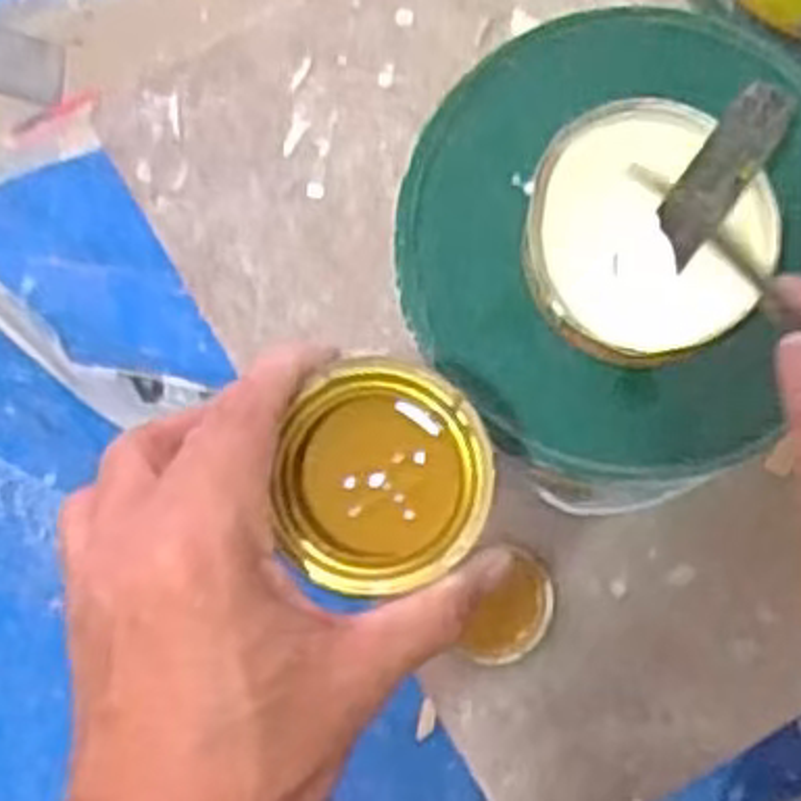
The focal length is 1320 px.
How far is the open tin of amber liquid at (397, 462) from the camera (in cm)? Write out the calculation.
Endpoints: (376, 354), (376, 599)
Actual span ≈ 7.8 cm
Span in the image = 599 - 354 = 245 px
Depth = focal length · actual span / span in the image = 1320 · 7.8 / 245 = 42.0 cm
